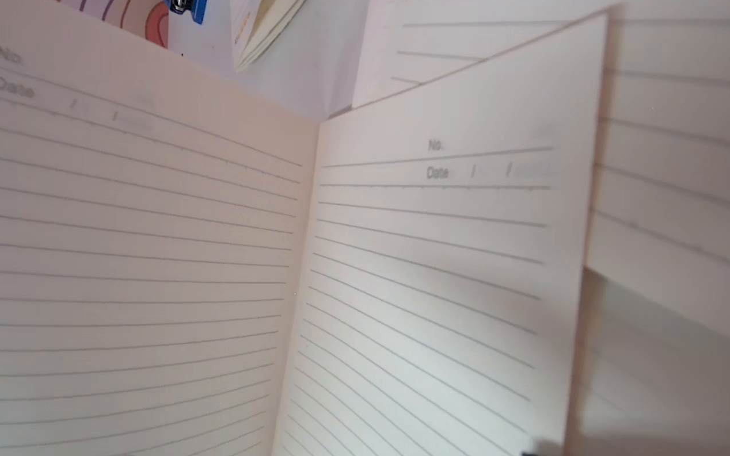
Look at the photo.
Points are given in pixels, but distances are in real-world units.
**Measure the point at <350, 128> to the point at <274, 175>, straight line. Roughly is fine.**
Best guess: 4 cm.

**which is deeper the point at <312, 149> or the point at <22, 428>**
I think the point at <312, 149>.

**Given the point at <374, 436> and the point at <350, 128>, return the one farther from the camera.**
The point at <350, 128>, I'd say.

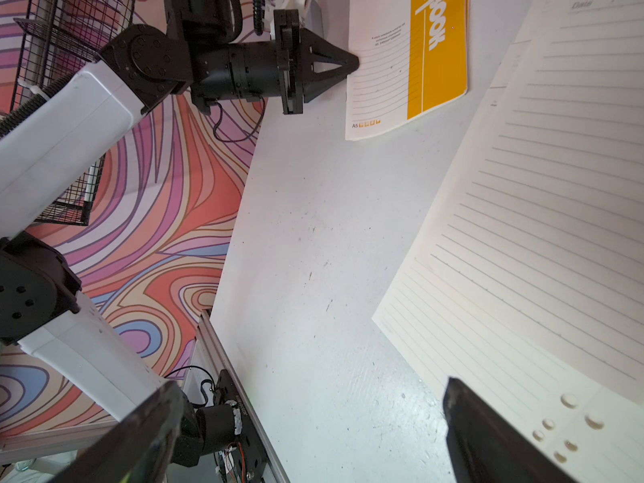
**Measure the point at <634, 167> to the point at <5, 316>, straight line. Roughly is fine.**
Best guess: 49 cm.

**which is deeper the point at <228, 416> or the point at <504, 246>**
I think the point at <228, 416>.

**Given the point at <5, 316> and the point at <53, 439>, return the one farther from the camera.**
The point at <53, 439>, I'd say.

